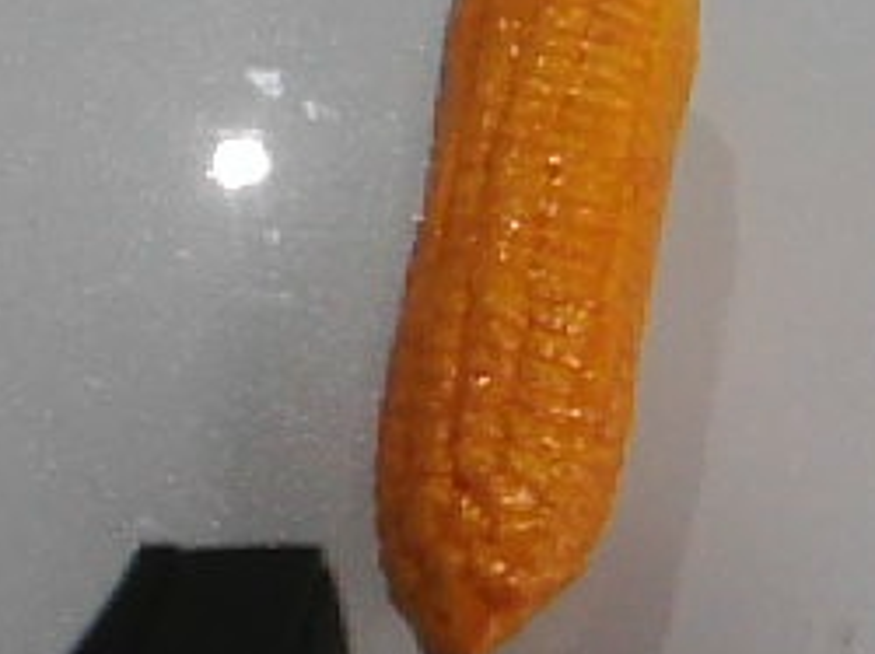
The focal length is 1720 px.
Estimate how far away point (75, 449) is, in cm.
29.0
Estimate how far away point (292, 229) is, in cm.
31.3
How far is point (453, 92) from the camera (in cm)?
28.6
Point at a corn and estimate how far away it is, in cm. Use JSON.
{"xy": [568, 57], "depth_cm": 28.1}
